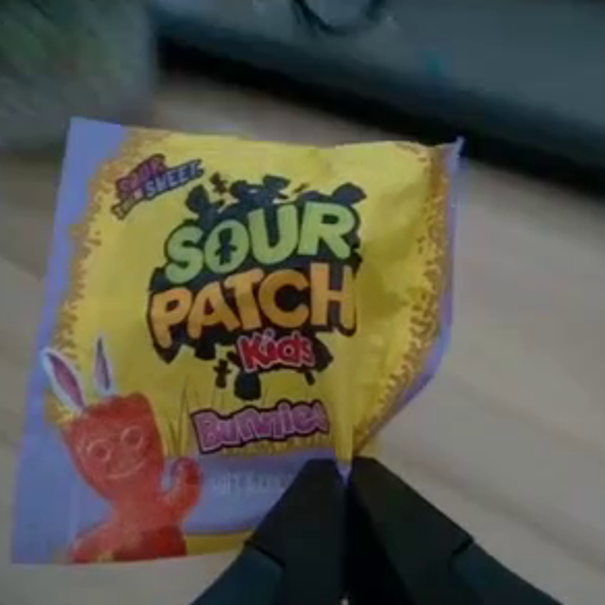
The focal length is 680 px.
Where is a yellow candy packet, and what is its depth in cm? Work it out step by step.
Pixel: (241, 342)
Edge pixels: (223, 547), (250, 142)
Size in the image = √((250 − 223)² + (547 − 142)²) = 406 px
True size ≈ 6.5 cm
Distance from the camera = focal length × true size ÷ size in the image = 680 × 6.5 ÷ 406 = 10.9 cm
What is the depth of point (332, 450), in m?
0.103
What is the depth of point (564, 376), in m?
0.201
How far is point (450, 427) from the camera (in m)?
0.194
